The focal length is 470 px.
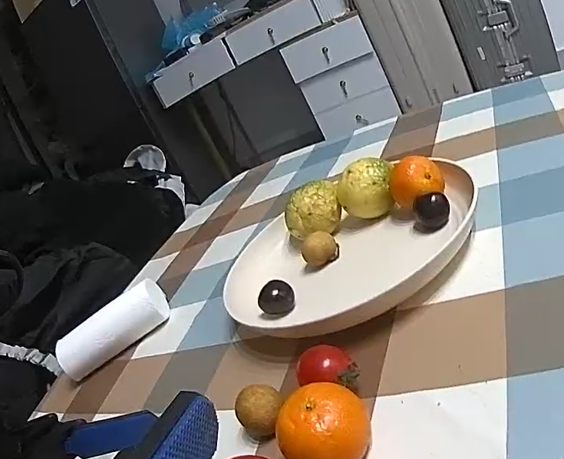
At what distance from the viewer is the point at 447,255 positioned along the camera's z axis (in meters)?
0.246

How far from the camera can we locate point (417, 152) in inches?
18.28

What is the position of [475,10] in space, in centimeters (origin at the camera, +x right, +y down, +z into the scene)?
(63.0, -79.6, 144.4)

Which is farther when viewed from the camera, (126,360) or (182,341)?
(126,360)

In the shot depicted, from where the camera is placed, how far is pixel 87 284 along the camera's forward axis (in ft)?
2.398

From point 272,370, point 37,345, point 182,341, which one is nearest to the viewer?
point 272,370

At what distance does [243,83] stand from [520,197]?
2.207 metres

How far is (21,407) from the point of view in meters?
0.682

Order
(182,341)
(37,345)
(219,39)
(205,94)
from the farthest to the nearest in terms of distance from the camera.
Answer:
(205,94) > (219,39) > (37,345) > (182,341)

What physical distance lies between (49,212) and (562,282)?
861 mm

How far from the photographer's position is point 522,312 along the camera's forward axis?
20.9 cm

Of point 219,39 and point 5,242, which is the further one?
point 219,39

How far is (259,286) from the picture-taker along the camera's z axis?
364 millimetres

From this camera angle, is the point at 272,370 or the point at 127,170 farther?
the point at 127,170

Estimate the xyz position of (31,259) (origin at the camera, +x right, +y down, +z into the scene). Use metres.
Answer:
(-0.458, 0.041, 0.762)

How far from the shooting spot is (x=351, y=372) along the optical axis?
21.7cm

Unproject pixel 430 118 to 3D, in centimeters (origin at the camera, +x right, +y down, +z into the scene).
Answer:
(17.2, -13.6, 53.7)

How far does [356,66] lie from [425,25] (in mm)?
310

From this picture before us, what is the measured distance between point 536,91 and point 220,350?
0.423 m

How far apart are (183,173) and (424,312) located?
208.3cm

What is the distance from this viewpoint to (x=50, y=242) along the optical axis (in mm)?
792

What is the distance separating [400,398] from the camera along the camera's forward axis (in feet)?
0.679

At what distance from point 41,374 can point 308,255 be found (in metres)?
0.601
